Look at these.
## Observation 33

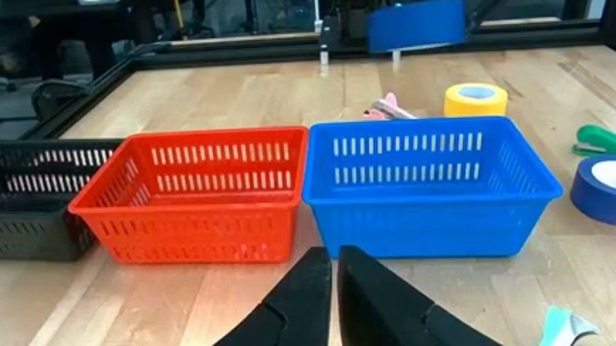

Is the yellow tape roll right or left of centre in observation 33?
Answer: right
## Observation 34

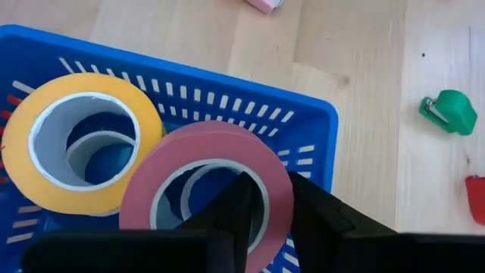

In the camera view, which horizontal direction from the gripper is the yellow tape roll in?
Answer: left
